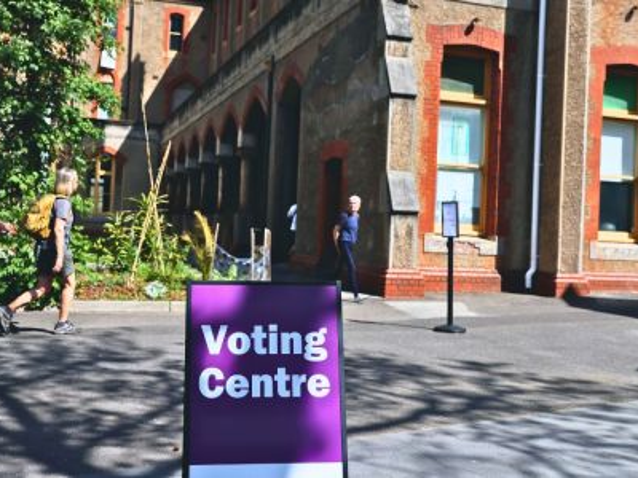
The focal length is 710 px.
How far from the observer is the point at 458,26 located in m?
13.3

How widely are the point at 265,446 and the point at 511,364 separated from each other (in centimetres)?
505

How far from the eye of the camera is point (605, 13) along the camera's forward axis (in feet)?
44.7

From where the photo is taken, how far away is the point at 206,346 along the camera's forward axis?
2.92 metres

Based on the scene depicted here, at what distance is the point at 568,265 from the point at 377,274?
11.3ft

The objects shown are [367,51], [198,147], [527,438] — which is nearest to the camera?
[527,438]

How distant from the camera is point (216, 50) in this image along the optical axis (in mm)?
35083

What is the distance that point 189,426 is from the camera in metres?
2.80

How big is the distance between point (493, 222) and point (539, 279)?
1340mm

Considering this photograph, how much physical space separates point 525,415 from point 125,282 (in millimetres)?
7428

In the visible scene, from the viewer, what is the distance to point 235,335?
297cm

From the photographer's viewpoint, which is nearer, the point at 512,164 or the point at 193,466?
the point at 193,466

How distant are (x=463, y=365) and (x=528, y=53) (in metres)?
8.42

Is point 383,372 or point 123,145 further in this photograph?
point 123,145

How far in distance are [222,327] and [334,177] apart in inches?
486

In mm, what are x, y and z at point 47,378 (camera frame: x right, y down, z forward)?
(-2311, 1188, 5859)

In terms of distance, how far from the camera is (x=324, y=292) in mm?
3177

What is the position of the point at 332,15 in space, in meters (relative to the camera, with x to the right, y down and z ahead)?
(0.27, -4.66, 14.77)

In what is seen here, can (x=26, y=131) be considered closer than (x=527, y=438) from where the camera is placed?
No

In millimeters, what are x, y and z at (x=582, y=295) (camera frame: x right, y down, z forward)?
(4675, 1007, 12976)

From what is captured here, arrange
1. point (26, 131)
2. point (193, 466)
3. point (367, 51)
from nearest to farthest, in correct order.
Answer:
point (193, 466)
point (26, 131)
point (367, 51)

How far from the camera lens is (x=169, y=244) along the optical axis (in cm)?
1220

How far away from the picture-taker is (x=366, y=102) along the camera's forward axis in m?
13.2
